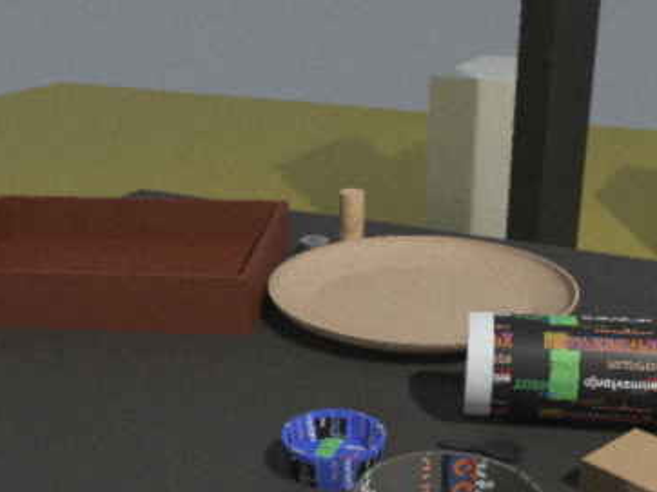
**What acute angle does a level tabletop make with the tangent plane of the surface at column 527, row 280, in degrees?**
Approx. 22 degrees

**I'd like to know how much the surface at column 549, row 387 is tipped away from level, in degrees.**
Approx. 88 degrees

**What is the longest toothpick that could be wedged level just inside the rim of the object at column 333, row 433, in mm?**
Approx. 54 mm

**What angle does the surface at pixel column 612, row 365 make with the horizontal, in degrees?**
Approx. 60 degrees

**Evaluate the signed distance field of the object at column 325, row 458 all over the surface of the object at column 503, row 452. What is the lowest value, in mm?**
Approx. 39 mm

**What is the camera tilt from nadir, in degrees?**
Approx. 72 degrees

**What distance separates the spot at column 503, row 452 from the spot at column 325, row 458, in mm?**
Approx. 112 mm

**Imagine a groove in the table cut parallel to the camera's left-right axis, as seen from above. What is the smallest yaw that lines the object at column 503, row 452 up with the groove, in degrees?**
Approx. 14 degrees

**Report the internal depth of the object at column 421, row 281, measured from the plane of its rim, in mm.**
Approx. 19 mm

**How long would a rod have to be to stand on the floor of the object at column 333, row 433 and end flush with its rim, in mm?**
Approx. 17 mm

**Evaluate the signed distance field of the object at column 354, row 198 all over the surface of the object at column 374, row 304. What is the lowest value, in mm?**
Approx. 7 mm

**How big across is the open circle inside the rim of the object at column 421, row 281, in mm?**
Approx. 243 mm

